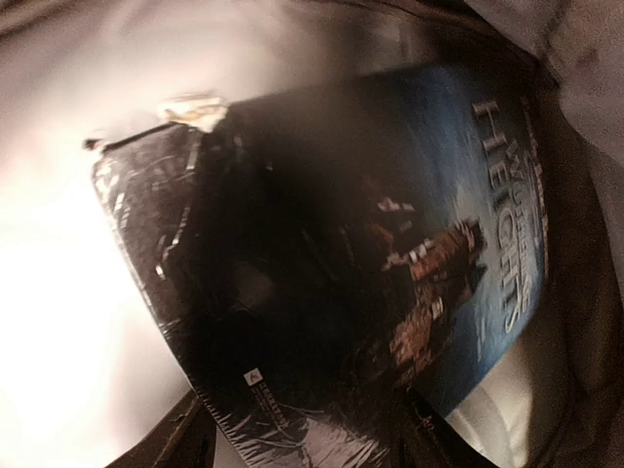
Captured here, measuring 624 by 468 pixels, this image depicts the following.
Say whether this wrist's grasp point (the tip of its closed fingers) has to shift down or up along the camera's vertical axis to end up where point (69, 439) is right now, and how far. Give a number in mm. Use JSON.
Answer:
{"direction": "down", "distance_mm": 28}

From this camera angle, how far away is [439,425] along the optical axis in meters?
0.067

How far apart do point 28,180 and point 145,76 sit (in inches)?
2.04

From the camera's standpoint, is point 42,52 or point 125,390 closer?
point 42,52

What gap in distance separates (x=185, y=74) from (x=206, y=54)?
10 mm

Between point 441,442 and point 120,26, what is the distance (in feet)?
0.501

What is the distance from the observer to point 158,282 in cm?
8.0

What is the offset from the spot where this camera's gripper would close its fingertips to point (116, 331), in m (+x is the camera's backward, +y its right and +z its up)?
(-0.008, -0.066, 0.018)

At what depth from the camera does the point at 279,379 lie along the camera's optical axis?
0.302 feet

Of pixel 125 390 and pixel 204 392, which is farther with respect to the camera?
pixel 125 390

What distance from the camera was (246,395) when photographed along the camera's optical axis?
0.087 metres

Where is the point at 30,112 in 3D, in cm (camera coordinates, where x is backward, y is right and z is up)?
(-7.9, -8.9, 4.0)

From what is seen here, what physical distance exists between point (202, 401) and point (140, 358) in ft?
0.130

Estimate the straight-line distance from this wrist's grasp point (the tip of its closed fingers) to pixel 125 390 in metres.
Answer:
0.067

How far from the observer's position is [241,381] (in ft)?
0.285

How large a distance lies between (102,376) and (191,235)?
69mm

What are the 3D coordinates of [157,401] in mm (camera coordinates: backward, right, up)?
(-108, -56, -64)

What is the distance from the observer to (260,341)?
0.296 feet

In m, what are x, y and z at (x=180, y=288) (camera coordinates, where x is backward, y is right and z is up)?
(-0.082, -0.032, -0.014)

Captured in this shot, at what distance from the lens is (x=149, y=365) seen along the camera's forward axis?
0.353 ft

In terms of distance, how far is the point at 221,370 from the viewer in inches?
3.34

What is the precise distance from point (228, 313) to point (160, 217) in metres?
0.031

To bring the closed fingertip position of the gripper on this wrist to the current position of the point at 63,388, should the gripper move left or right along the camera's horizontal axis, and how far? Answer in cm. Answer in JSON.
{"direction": "left", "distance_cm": 8.7}

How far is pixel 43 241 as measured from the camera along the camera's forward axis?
0.086 metres
